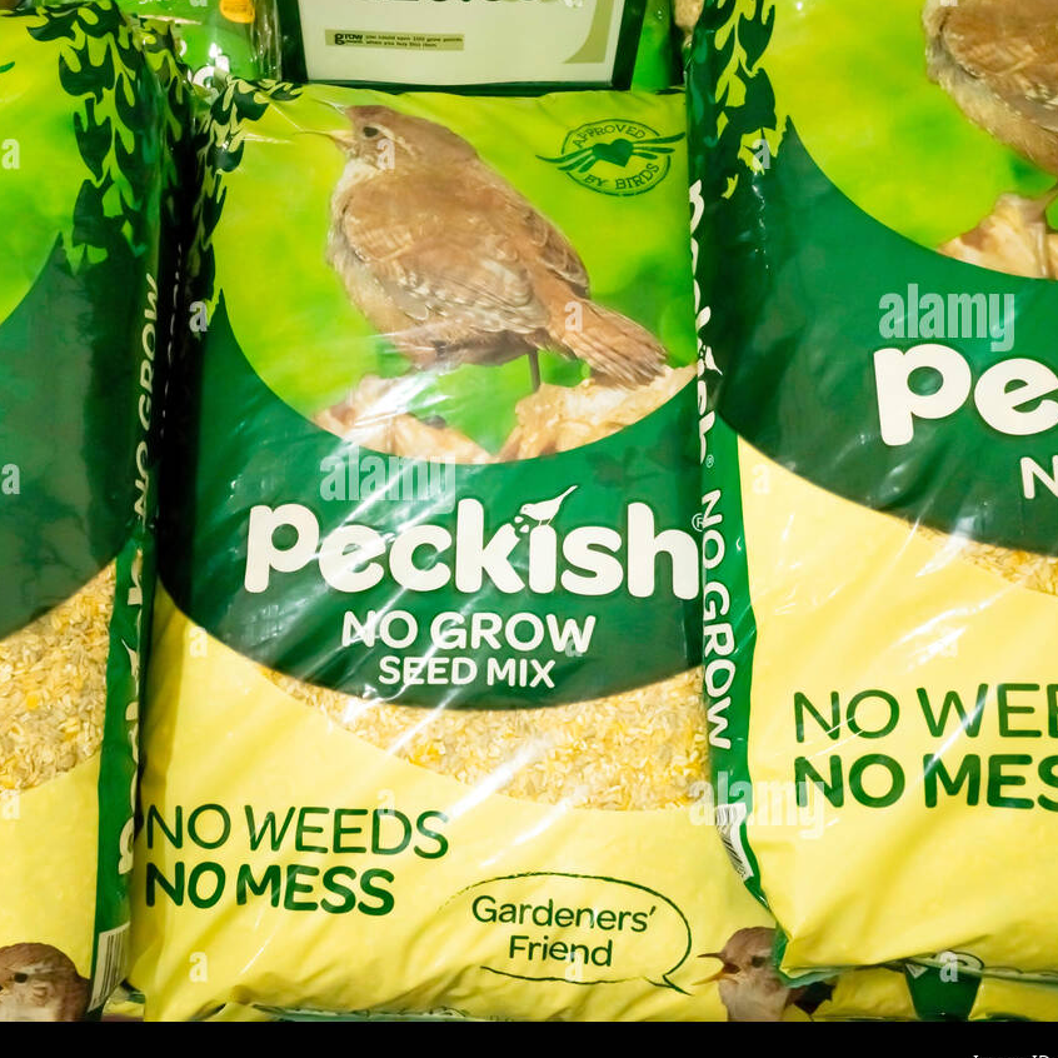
The z-distance from the camera to pixel 957,740 is 92.7 cm.
The depth at the bag of bird seed at 437,578 is 103.6 cm.
From the viewpoint of this photo, pixel 818,634 is 96.2 cm away.
Looking through the camera, pixel 893,941 is about 92.9 cm away.
Pixel 695,774 appears at a camera distance of 101.5 cm.
The estimated distance from the bag of bird seed at 437,578 to pixel 695,774 is 19.1 cm.
